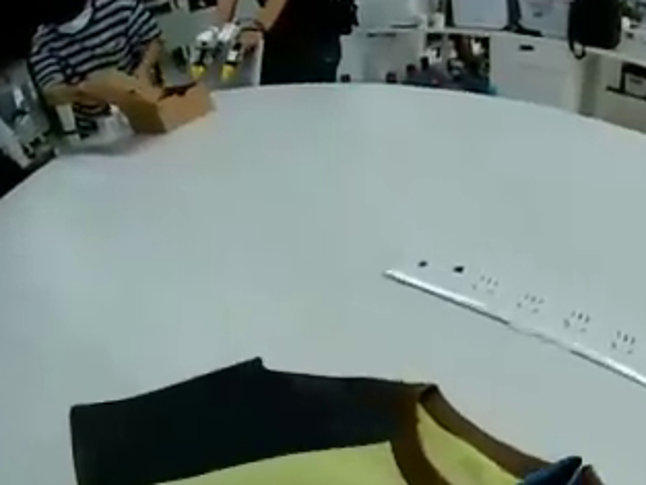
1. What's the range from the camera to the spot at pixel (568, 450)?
approximately 21.5 cm
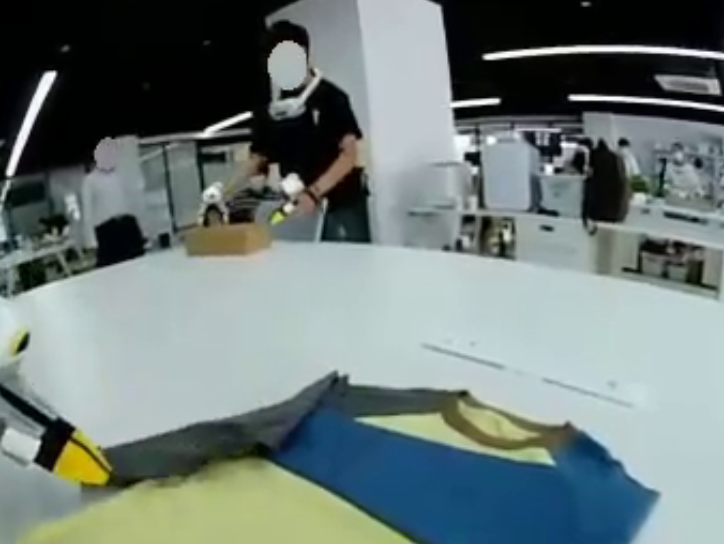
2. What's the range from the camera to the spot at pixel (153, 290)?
approximately 108.4 cm
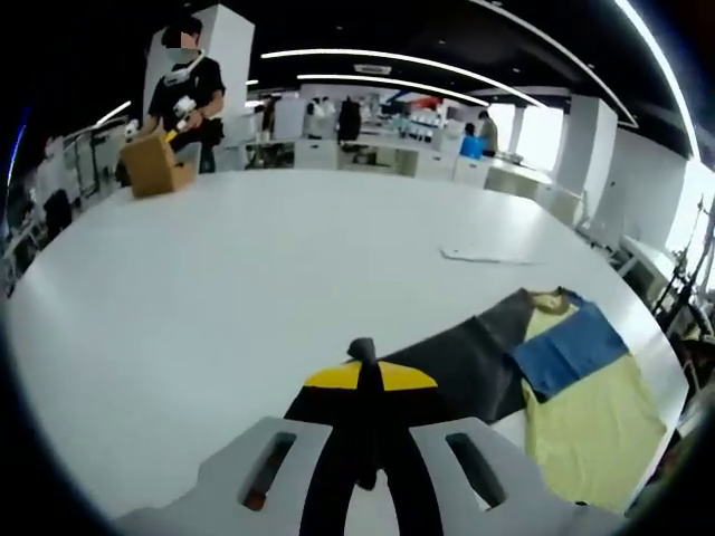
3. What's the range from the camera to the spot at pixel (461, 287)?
approximately 35.5 cm
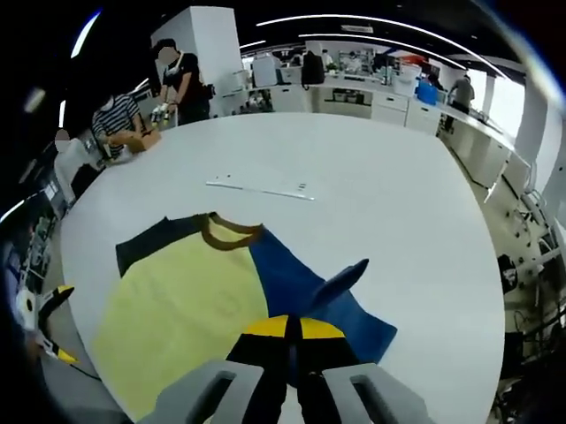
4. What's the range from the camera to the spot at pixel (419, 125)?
approximately 141.7 cm
